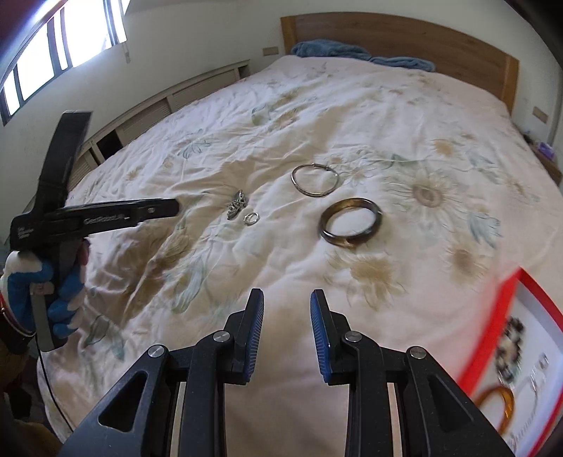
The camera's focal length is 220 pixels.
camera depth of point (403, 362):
6.4cm
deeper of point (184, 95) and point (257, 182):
point (184, 95)
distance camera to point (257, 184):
32.3cm
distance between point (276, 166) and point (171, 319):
26.3cm
